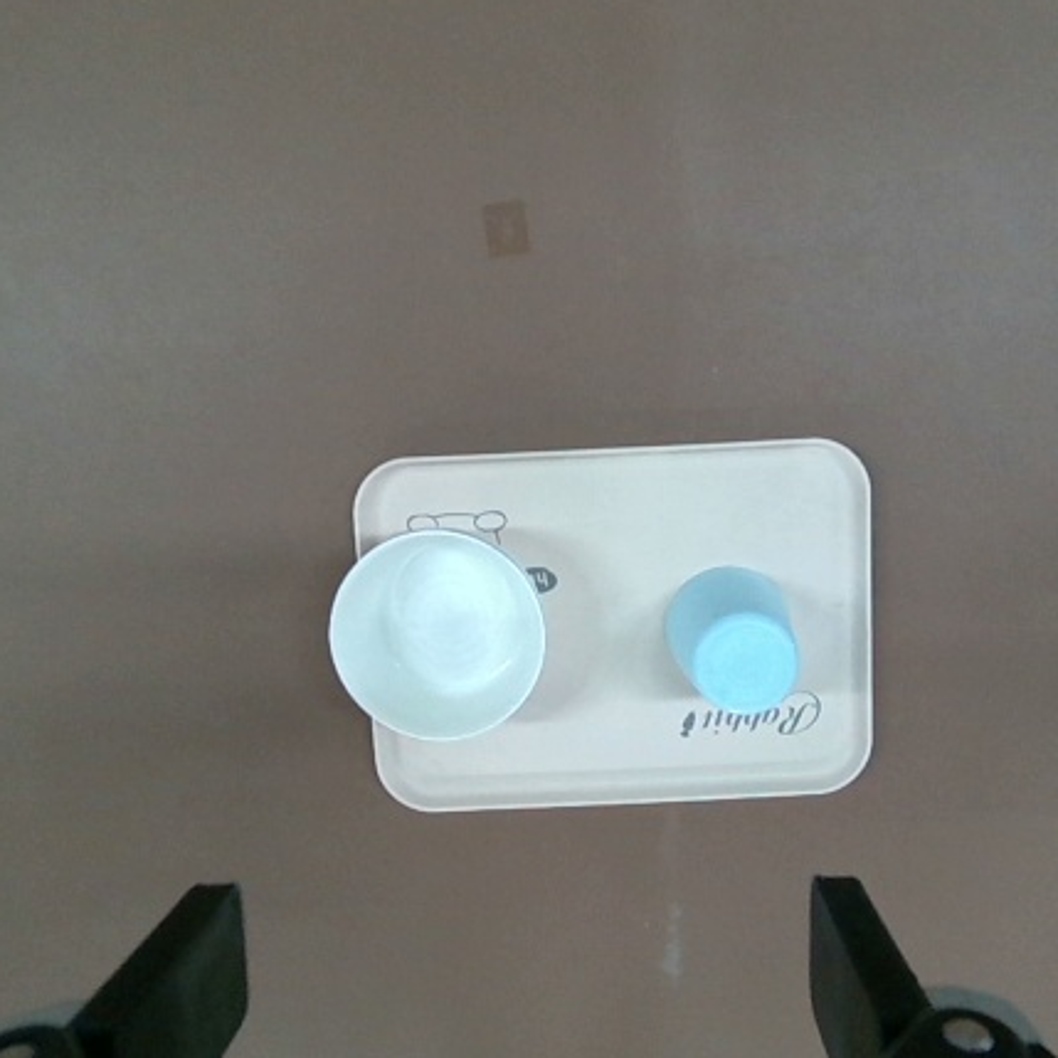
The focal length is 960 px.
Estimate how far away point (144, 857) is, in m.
0.607
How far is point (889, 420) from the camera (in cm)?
56.4
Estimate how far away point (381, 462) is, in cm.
56.9
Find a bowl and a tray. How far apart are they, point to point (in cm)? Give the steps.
Bowl: pixel (437, 637), depth ≈ 56.9 cm
Tray: pixel (610, 489), depth ≈ 57.0 cm
Difference in the image plane ≈ 13.5 cm
Depth difference = 57.0 - 56.9 = 0.1 cm
Distance = √(difference in the image plane² + depth difference²) = √(13.5² + 0.1²) = 13.5 cm
